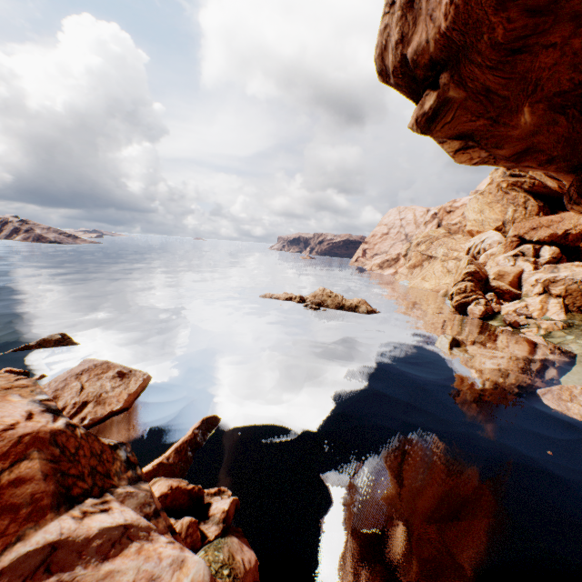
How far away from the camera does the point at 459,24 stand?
1470cm

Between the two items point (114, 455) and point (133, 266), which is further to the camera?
point (133, 266)

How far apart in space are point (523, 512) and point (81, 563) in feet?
45.5

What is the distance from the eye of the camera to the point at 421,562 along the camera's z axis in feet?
28.0

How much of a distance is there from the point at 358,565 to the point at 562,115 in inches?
954

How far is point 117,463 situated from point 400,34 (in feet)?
89.4

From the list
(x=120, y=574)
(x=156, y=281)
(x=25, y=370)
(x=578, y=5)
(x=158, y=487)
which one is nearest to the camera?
(x=120, y=574)

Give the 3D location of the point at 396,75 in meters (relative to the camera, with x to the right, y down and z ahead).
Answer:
(7.91, -16.20, 21.92)

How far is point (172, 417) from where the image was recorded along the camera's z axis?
14.3 m

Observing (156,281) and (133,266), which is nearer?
(156,281)

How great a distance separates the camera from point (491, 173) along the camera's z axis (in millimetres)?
64812

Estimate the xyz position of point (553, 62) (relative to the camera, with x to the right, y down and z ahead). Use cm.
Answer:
(1295, -1129, 1436)

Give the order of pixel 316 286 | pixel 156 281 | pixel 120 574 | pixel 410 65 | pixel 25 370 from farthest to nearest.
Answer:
pixel 316 286, pixel 156 281, pixel 410 65, pixel 25 370, pixel 120 574

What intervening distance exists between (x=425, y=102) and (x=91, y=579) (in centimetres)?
2620

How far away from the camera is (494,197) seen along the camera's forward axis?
2554 inches

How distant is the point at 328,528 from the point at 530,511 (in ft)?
24.8

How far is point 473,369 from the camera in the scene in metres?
23.0

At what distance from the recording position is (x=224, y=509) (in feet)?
28.6

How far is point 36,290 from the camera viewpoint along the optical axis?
38.1 meters

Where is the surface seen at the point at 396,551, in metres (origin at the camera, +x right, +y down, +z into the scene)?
(3.20, 7.88, 8.80)

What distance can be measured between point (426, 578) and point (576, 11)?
72.2 feet

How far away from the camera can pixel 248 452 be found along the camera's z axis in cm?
1234
